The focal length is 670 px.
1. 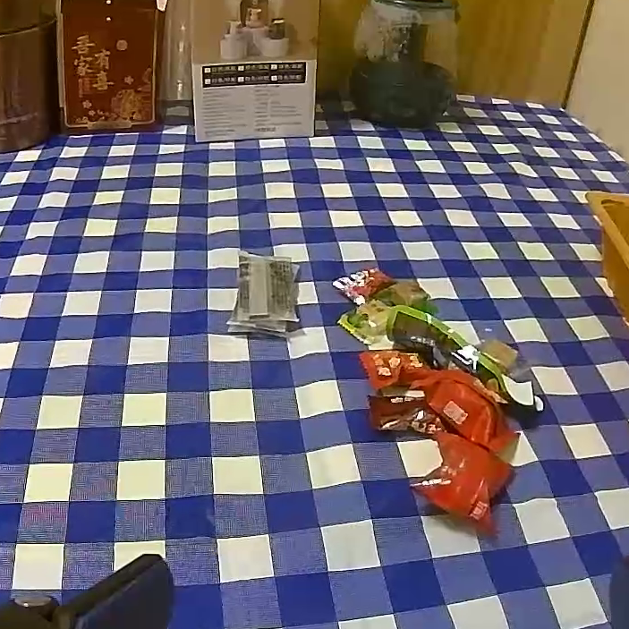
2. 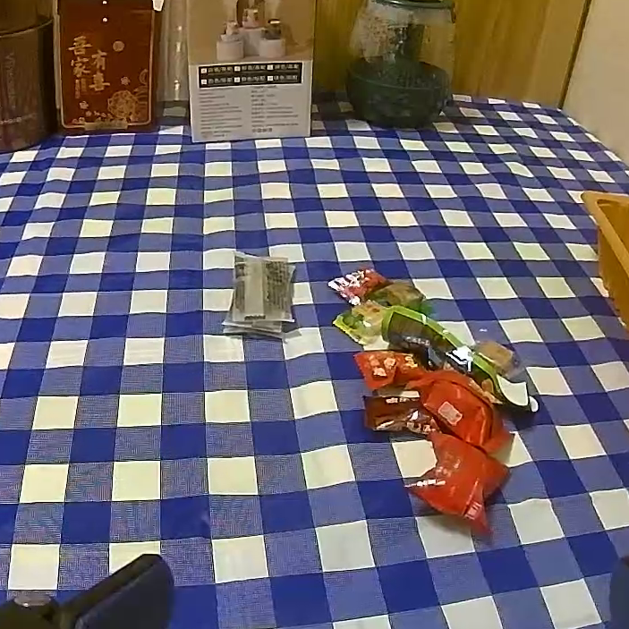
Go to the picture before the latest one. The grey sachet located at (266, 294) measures 1.7 inches across.
